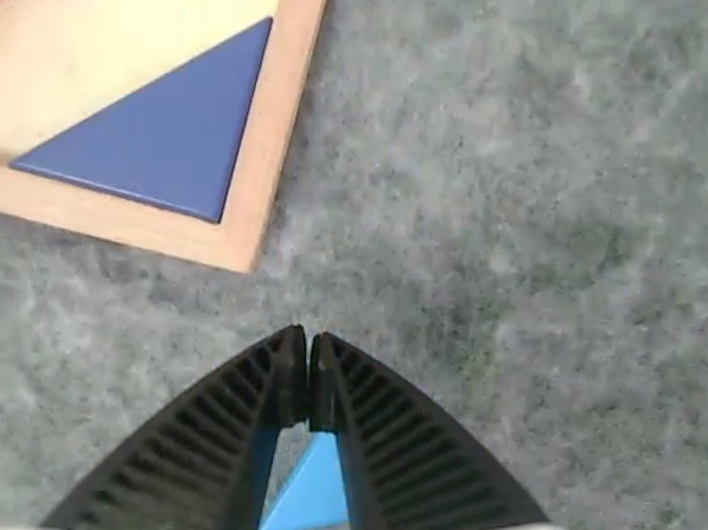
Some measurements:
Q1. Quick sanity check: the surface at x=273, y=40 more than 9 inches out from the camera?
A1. No.

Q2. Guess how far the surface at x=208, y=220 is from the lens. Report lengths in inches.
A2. 5.6 inches.

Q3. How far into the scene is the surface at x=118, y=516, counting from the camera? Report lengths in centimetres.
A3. 8.1 centimetres.

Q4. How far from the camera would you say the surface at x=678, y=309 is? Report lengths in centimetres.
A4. 16.3 centimetres.

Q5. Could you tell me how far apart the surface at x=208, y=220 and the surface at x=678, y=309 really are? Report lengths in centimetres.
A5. 11.9 centimetres.

